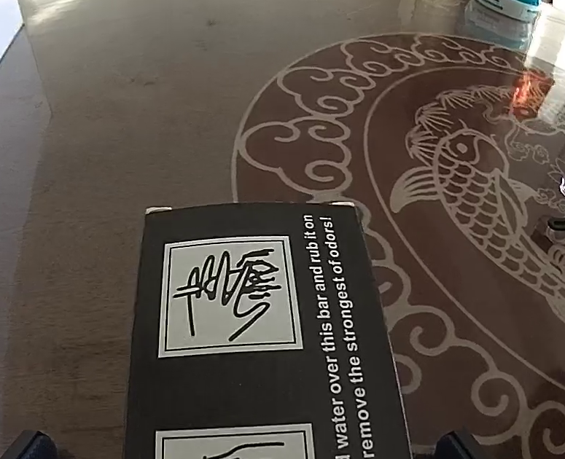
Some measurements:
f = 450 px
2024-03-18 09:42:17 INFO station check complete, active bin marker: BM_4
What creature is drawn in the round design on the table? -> The round design shows a fish covered in scales.
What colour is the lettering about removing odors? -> White
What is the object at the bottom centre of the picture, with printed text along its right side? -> A small product box
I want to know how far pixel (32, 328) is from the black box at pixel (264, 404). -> 82 mm
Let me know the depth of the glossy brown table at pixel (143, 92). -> 210 mm
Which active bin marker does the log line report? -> BM_4
